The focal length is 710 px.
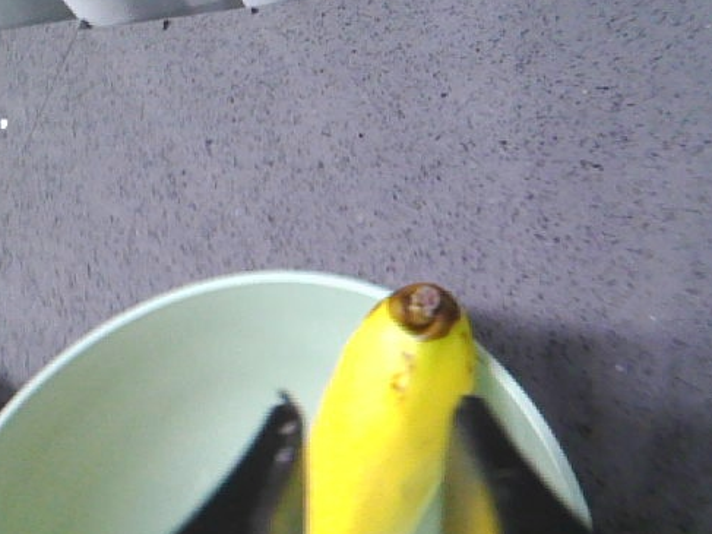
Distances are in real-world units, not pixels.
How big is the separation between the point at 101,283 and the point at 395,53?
20.0 centimetres

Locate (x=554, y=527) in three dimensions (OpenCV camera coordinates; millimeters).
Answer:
(21, 28, 78)

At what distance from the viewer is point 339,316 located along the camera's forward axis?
0.227 metres

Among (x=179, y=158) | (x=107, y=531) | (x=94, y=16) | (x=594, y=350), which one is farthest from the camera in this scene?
(x=94, y=16)

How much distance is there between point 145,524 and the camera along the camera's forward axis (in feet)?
0.866

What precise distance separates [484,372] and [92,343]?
0.124 meters

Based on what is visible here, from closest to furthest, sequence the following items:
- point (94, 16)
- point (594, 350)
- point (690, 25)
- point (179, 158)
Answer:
point (594, 350), point (690, 25), point (179, 158), point (94, 16)

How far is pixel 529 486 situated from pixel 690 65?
31.4 cm

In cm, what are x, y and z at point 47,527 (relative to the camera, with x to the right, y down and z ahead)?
(-10.2, 8.6, 24.1)

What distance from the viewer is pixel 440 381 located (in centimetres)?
18.5

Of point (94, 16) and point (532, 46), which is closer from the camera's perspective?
point (532, 46)

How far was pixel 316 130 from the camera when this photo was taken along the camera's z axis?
383 millimetres

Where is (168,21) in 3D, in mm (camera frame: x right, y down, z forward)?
(-122, -160, 468)

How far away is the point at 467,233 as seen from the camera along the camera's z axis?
32.6 centimetres

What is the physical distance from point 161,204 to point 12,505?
0.189m

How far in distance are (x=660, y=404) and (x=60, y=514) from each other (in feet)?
0.707

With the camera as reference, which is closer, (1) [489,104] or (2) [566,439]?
(2) [566,439]

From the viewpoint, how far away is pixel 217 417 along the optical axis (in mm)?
269

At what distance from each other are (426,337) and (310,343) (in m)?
0.070

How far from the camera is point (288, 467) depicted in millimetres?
103

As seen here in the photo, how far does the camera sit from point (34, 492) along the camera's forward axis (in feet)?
0.777

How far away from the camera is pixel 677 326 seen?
0.916 ft
